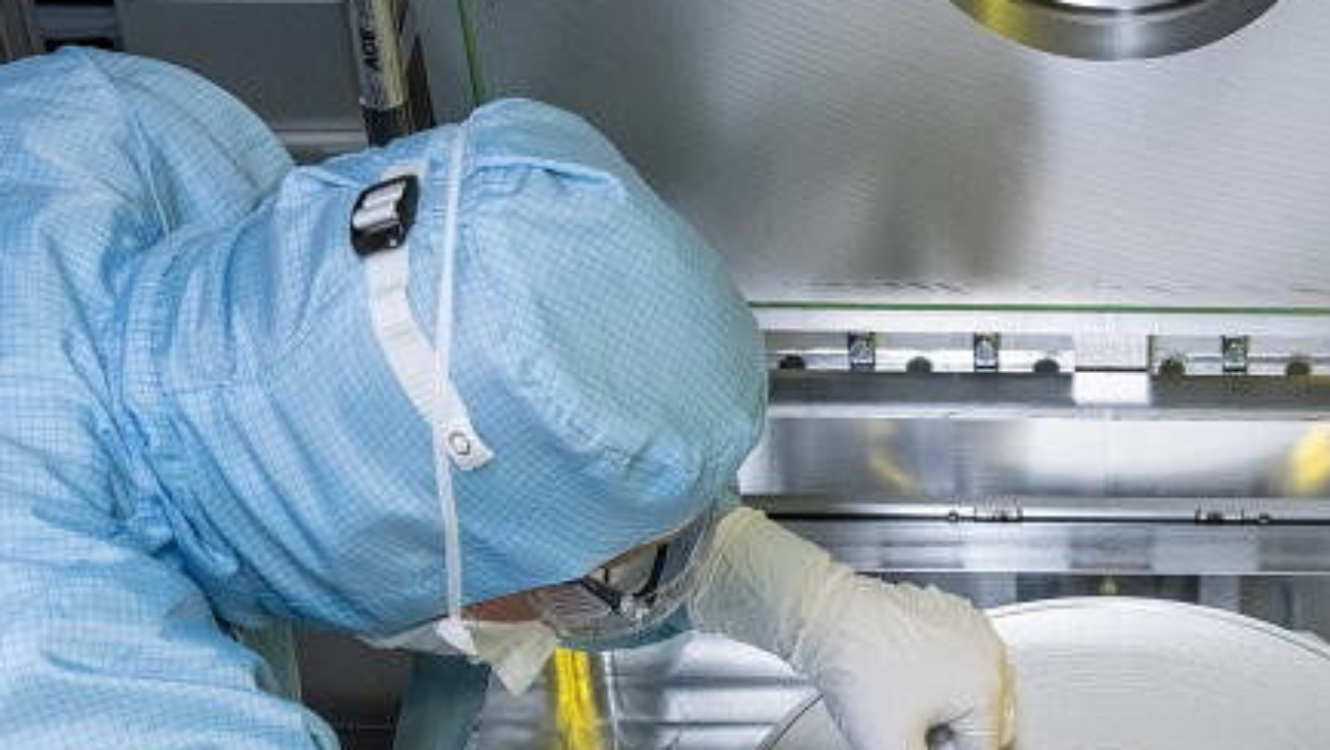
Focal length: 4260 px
**Question:** Need depth of the blue hood from the camera.
**Answer:** 197 cm

**Question:** Before I pick it up, is the blue hood wider than 20 cm? (yes/no)
**Answer:** yes

